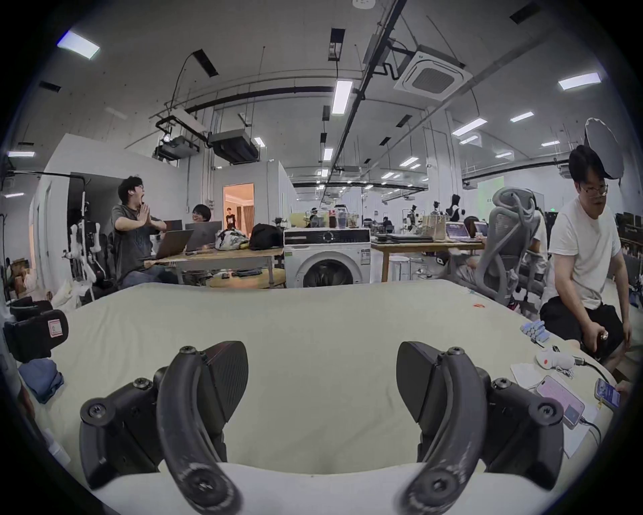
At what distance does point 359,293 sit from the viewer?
0.84m

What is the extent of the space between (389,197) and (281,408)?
856.8 cm

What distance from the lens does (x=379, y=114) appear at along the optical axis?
557.2 centimetres

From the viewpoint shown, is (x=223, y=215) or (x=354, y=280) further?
(x=223, y=215)

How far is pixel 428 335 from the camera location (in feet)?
1.49

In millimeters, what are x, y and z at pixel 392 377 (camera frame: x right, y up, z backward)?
(145, -243, -321)

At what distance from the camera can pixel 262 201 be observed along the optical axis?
18.922ft

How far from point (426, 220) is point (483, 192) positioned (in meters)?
4.18

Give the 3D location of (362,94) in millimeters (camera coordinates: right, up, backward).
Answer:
(821, 3283, -2857)

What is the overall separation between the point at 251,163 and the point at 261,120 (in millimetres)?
1982

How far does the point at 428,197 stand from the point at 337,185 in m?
3.83

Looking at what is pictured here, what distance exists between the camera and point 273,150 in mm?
7424

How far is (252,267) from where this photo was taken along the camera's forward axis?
1.24 metres

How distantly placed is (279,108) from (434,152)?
545.0 cm

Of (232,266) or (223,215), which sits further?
(223,215)

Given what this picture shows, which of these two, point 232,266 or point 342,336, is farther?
point 232,266

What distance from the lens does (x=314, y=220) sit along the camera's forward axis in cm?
541.6

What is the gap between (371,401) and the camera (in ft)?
0.88

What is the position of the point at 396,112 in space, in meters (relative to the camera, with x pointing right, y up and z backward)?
(2.709, 5.265, -5.264)

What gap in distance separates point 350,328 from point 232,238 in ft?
3.29

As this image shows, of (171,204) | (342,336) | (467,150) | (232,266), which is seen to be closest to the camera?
(342,336)

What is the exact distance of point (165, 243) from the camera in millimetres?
938

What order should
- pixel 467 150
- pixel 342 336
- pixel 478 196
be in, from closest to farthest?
pixel 342 336
pixel 478 196
pixel 467 150
